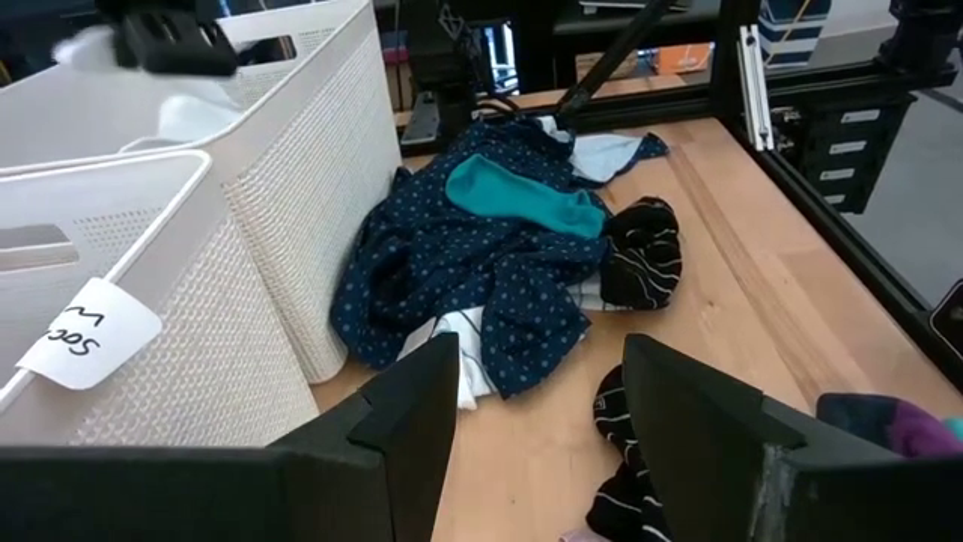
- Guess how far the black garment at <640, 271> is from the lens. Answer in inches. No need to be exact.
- 17 inches
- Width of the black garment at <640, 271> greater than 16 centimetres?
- No
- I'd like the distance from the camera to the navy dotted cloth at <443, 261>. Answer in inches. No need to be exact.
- 20 inches
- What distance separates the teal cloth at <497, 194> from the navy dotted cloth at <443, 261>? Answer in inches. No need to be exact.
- 5 inches
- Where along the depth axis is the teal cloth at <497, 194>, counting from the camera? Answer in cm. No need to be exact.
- 57 centimetres
